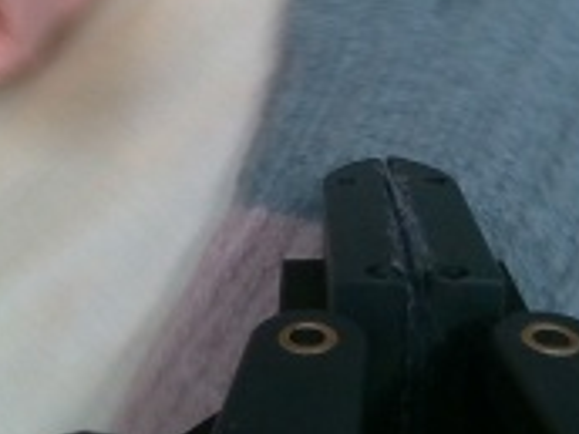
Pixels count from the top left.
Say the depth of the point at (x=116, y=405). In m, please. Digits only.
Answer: 0.117
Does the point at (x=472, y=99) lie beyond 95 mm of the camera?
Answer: yes
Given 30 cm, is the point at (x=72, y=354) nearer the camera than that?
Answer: yes
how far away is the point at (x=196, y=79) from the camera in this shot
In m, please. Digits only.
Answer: 0.139
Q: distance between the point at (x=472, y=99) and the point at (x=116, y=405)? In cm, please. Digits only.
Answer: 7.6
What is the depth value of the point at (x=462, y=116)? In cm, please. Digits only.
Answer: 12.0
